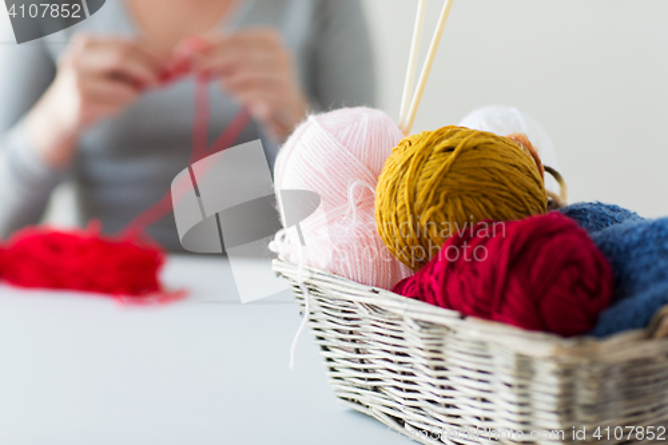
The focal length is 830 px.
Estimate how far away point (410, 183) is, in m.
0.43
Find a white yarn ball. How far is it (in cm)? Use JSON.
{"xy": [516, 124], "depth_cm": 58.2}
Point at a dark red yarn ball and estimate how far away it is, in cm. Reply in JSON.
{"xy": [520, 274], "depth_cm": 36.6}
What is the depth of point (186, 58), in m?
0.75
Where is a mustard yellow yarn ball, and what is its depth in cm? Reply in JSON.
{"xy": [452, 189], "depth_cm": 42.4}
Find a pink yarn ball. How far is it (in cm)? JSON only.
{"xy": [342, 194], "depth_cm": 48.3}
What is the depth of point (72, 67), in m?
0.81
